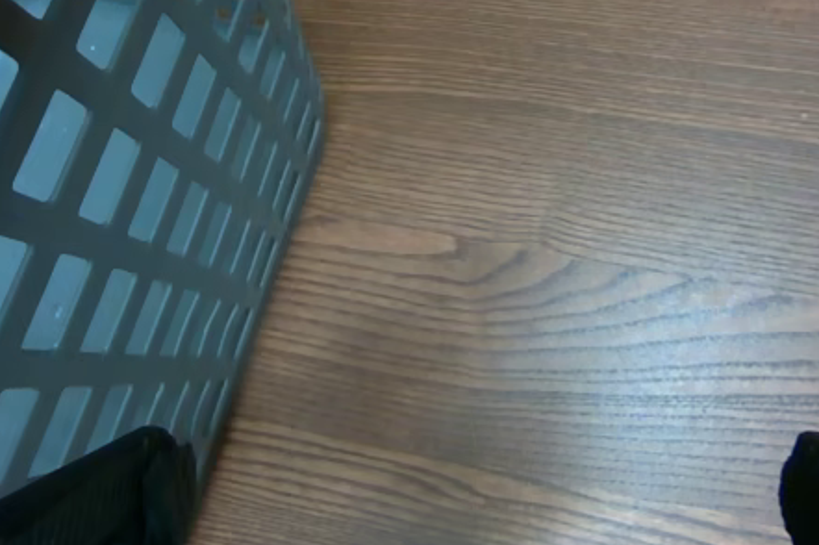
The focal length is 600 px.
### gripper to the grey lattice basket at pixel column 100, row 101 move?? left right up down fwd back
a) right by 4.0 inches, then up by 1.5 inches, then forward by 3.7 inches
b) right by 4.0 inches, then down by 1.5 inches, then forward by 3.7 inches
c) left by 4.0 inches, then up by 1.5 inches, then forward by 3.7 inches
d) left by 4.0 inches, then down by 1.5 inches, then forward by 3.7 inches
c

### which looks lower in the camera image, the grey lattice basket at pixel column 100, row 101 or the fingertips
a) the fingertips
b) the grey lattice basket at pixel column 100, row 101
a

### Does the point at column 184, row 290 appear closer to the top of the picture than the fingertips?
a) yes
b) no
a

